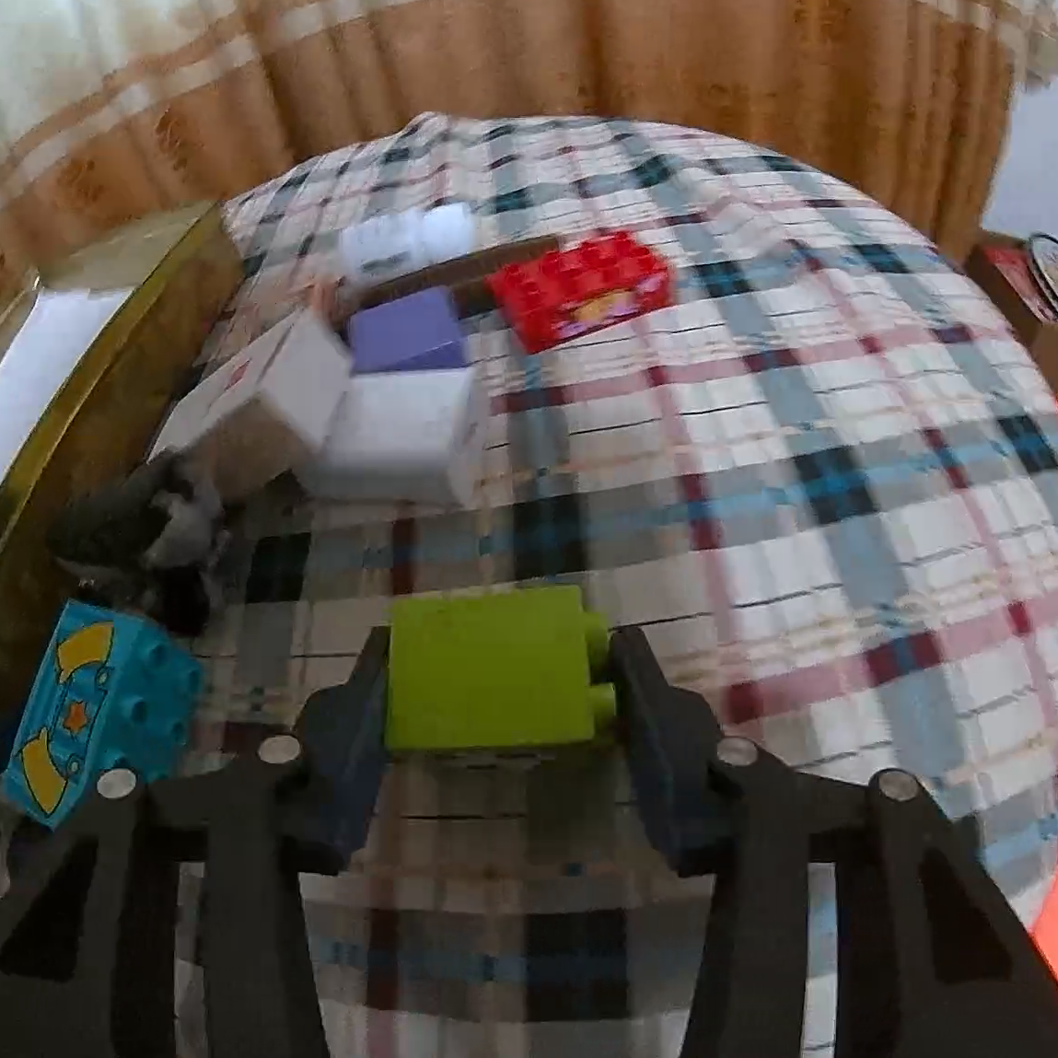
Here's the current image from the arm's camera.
If the green block located at 483,673 and the blue block located at 115,694 swapped places, which way would the green block located at 483,673 have to move across the image, right or left?
left
Which way should a wrist camera swing, left or right, to re-center its view from the red block located at 611,278 to the blue block located at 115,694?
left
Taking the top-left corner as the origin, which would have the minimum y pixel coordinate, the green block located at 483,673 or the red block located at 611,278?
the red block
First claim: the red block located at 611,278 is nearer the camera than the blue block located at 115,694. Second claim: the blue block located at 115,694 is nearer the camera than the red block located at 611,278. Which is true, the second claim or the first claim?
the second claim
